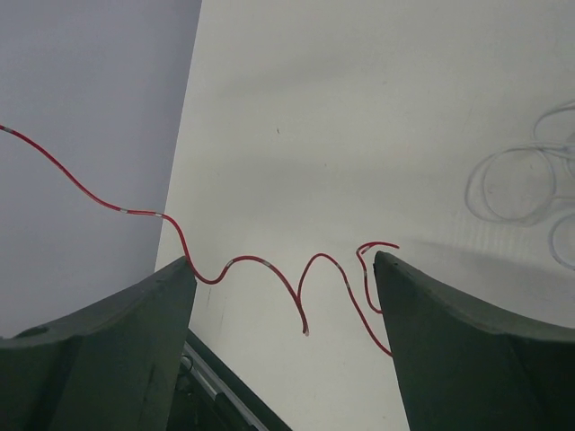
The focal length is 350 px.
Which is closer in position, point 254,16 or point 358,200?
point 358,200

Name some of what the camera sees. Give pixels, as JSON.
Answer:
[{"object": "red cable", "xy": [284, 279]}]

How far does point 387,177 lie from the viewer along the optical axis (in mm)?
262

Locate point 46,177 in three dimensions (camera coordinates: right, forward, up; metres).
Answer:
(-0.389, 0.557, 0.069)

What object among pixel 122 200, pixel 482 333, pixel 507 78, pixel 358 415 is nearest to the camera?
pixel 482 333

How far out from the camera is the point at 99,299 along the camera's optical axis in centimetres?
63.8

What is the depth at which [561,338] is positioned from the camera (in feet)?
0.18

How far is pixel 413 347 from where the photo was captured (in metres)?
0.11

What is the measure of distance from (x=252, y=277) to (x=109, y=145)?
403mm

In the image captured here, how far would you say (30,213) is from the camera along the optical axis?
1.810 feet

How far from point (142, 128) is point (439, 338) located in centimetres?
65.7

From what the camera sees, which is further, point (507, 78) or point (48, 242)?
point (48, 242)

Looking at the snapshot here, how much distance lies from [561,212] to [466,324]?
5.80 inches

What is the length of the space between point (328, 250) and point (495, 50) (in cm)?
18.1

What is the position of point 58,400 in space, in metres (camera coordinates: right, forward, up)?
(-0.041, 0.061, -0.032)

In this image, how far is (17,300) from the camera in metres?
0.56

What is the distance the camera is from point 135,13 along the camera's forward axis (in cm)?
59.8

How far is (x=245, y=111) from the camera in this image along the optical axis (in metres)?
0.44
